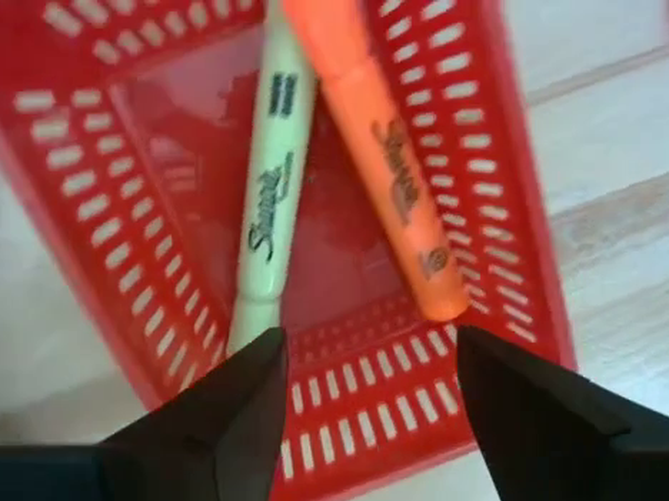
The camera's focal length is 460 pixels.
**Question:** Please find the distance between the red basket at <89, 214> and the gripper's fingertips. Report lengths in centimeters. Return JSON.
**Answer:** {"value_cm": 9.1}

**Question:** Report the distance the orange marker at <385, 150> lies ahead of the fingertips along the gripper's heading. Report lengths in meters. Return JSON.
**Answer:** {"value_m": 0.045}

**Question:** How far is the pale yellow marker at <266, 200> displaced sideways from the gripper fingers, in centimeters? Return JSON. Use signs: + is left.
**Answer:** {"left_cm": 2.9}

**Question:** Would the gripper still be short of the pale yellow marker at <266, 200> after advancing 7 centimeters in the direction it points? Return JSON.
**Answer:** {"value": false}

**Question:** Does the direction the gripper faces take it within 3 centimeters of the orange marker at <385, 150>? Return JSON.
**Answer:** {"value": false}

